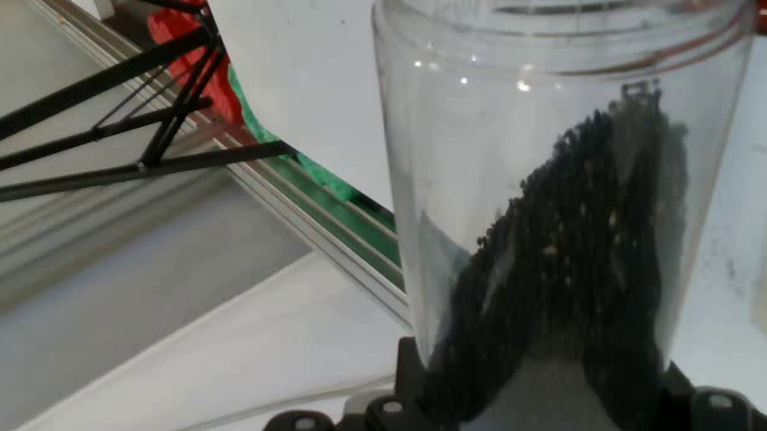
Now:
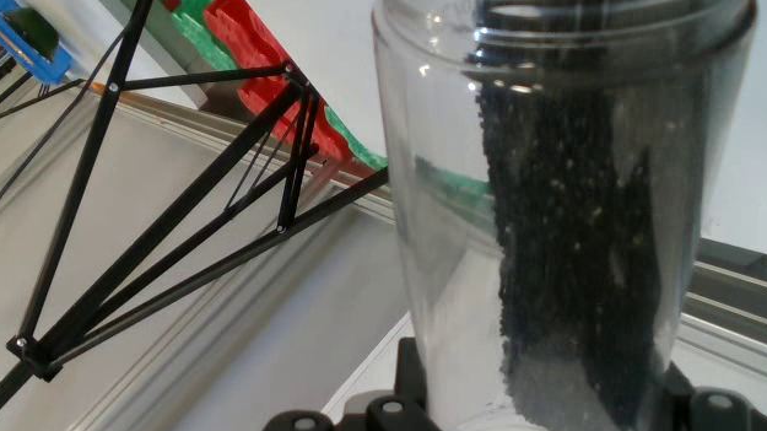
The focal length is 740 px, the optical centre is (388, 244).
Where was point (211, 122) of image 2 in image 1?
[110, 37]
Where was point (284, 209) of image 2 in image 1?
[150, 150]
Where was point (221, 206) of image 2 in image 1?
[90, 123]
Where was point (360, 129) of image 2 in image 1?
[255, 97]
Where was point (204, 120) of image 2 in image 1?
[103, 34]
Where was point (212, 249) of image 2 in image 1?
[66, 165]
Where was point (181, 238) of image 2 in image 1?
[35, 143]
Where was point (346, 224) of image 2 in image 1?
[218, 185]
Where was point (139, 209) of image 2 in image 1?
[2, 98]
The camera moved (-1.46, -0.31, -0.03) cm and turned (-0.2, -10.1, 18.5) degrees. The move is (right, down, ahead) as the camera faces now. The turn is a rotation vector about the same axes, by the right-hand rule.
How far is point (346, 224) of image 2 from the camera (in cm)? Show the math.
Match in image 1: (218, 185)
Lens distortion: small
Corrected for the turn = (218, 185) rotated by (0.2, 10.1, -18.5) degrees = (339, 219)
Parallax in x = 339 - 346 = -7 px, too small to triangulate
Depth by eye ≈ 112.8 cm
